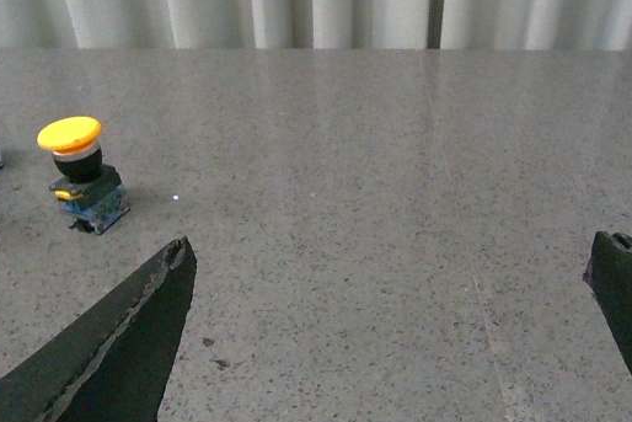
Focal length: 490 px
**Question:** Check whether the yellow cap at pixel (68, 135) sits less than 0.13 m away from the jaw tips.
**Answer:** no

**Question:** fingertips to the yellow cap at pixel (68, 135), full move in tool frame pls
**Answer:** 0.182 m left; 0.085 m down; 0.197 m forward

